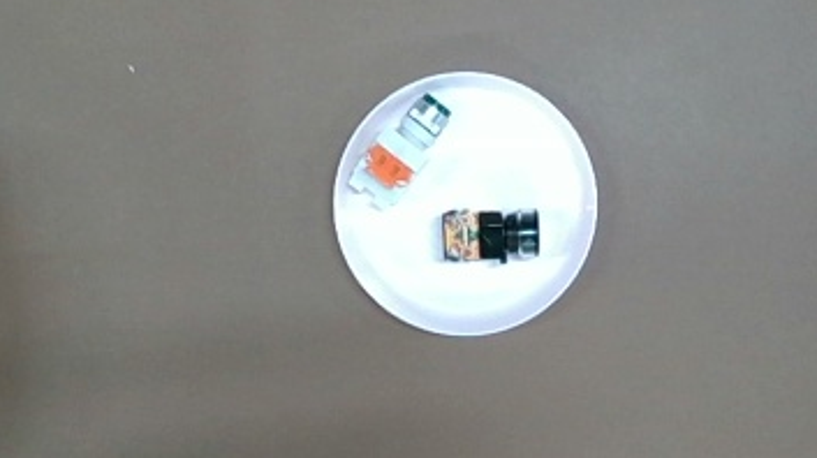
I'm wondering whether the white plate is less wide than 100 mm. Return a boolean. False
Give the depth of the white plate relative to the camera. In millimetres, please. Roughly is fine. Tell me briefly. Looks like 636 mm.
